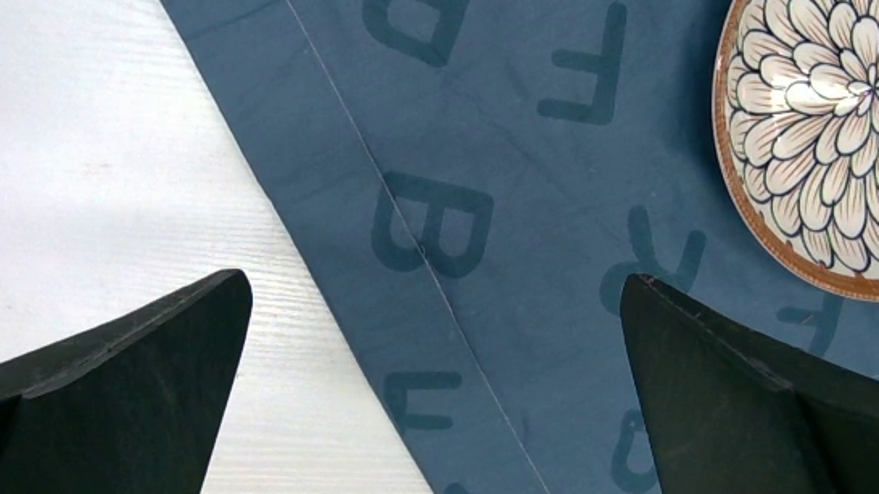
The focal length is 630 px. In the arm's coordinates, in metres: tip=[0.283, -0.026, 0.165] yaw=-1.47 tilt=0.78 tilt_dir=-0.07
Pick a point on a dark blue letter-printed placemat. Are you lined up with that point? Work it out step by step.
Dark blue letter-printed placemat: pixel (453, 53)
Where the gripper would land if lowered straight down: (394, 211)
Offset right in the image ≈ 0.026 m
Offset up in the image ≈ 0.072 m
Image right, in the arm's axes = (cos(yaw), sin(yaw)) = (cos(-1.47), sin(-1.47)) = (0.101, -0.995)
Image up, in the arm's axes = (-sin(yaw), cos(yaw)) = (0.995, 0.101)
Move = offset right * image right + offset up * image up = 0.026 * (0.101, -0.995) + 0.072 * (0.995, 0.101) = (0.074, -0.019) m
Goal = tip + move = (0.283, -0.026) + (0.074, -0.019) = (0.357, -0.045) m
Distance to move = sqrt(0.074^2 + (-0.019)^2) = 0.076 m
Lined up (within 0.02 m)? 0.076 >= 0.02, so no
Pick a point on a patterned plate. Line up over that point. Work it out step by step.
Patterned plate: pixel (845, 110)
Where the gripper would land if lowered straight down: (394, 211)
Offset right in the image ≈ 0.223 m
Offset up in the image ≈ 0.049 m
Image right, in the arm's axes = (cos(yaw), sin(yaw)) = (cos(-1.47), sin(-1.47)) = (0.101, -0.995)
Image up, in the arm's axes = (-sin(yaw), cos(yaw)) = (0.995, 0.101)
Move = offset right * image right + offset up * image up = 0.223 * (0.101, -0.995) + 0.049 * (0.995, 0.101) = (0.071, -0.217) m
Goal = tip + move = (0.283, -0.026) + (0.071, -0.217) = (0.354, -0.243) m
Distance to move = sqrt(0.071^2 + (-0.217)^2) = 0.228 m
Lined up already (within 0.02 m)? 0.228 >= 0.02, so no
